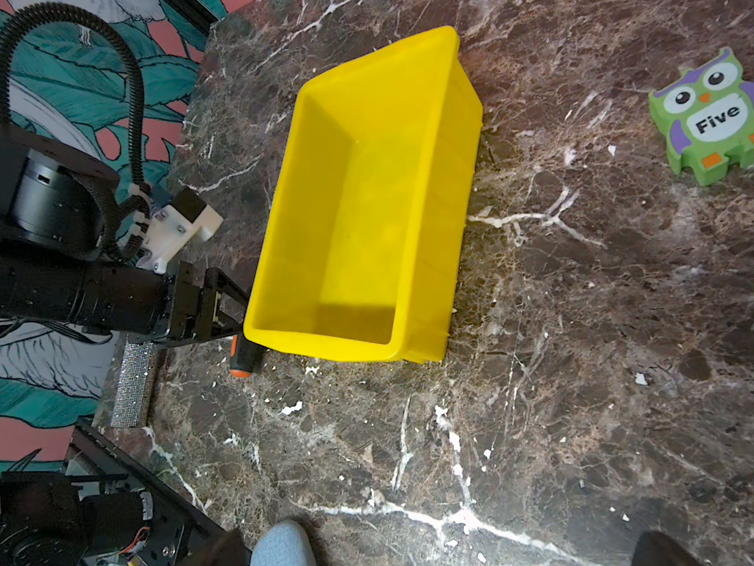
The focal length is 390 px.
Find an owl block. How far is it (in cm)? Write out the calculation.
Pixel: (713, 113)
Endpoints: (685, 72), (743, 167)
Span in the image = sqrt((743 - 685)^2 + (167 - 72)^2) = 111 px
Actual span ≈ 6.8 cm
Depth = focal length * actual span / span in the image = 390 * 6.8 / 111 = 23.9 cm
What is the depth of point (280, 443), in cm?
40.1
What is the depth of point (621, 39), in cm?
29.7
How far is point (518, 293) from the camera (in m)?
0.299
